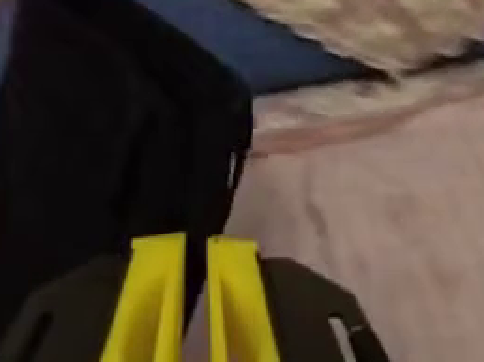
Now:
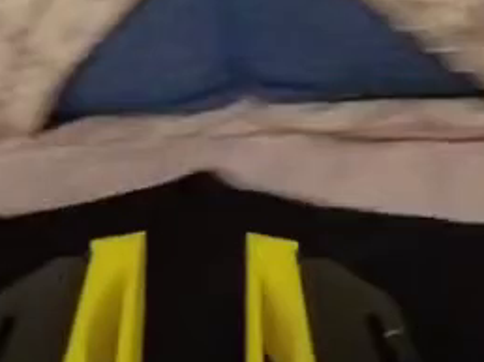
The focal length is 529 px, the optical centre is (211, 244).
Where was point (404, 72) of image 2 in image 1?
[273, 63]
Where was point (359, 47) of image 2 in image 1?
[221, 44]
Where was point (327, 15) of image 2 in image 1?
[180, 16]
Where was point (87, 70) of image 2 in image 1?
out of view
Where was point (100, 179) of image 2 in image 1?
out of view
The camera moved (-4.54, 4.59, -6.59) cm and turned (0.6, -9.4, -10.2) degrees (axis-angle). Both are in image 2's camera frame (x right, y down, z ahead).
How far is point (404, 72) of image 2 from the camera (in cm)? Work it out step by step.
Same point in image 1: (273, 63)
Lens distortion: too large to triangulate
Depth by eye ≈ 63.8 cm
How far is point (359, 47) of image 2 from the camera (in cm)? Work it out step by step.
Same point in image 1: (221, 44)
Lens distortion: too large to triangulate
Depth by eye ≈ 64.6 cm
